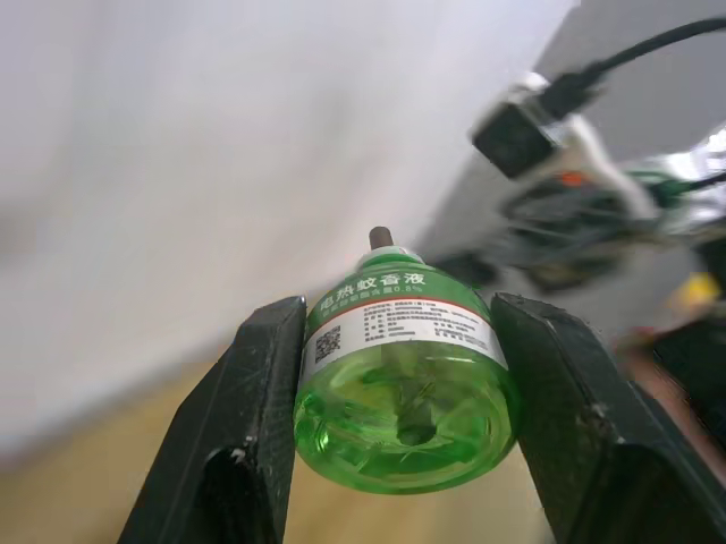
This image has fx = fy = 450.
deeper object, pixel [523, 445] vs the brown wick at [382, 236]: The brown wick at [382, 236].
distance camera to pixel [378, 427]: 8.1 centimeters.
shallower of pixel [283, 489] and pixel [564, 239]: Pixel [283, 489].
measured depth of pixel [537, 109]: 22.1 centimeters.
